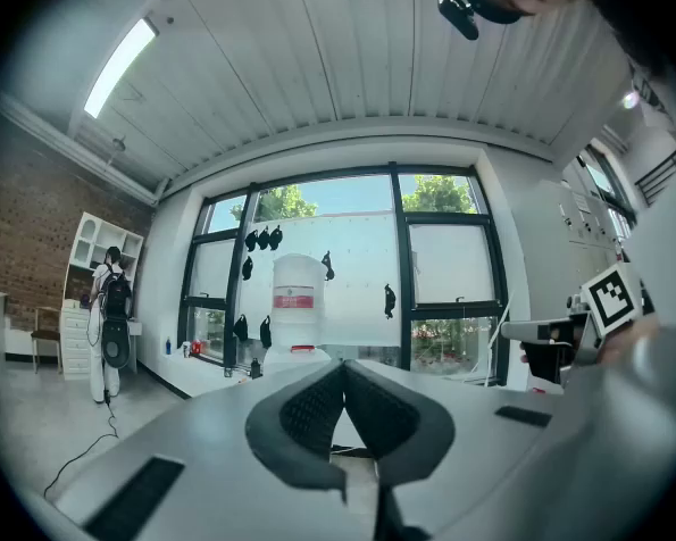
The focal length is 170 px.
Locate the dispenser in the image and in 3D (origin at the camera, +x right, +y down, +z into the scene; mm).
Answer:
(294,311), at (-189, 181, 724)

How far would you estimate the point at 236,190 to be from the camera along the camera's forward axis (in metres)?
2.116

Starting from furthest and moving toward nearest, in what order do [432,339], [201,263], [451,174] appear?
[201,263] > [451,174] > [432,339]

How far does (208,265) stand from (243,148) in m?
1.541

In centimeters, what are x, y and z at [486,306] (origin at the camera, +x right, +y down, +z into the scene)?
(124.5, 29.9, 115.1)

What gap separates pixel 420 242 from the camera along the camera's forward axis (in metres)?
1.406

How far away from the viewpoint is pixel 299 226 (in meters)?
1.749

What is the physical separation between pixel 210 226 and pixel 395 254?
256.0cm

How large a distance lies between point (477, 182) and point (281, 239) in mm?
2176

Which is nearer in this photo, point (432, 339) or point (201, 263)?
point (432, 339)

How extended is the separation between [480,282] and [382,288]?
867 mm

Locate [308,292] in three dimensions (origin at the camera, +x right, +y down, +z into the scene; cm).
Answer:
(-13.4, 10.1, 76.5)

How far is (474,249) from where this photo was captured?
1293mm

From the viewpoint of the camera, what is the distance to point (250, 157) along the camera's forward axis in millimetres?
1701

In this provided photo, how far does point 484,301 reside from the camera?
1.162 metres

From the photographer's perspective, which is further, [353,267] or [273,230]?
[273,230]

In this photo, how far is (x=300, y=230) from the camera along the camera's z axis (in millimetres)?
1735

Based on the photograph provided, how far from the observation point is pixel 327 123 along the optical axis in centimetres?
147.0
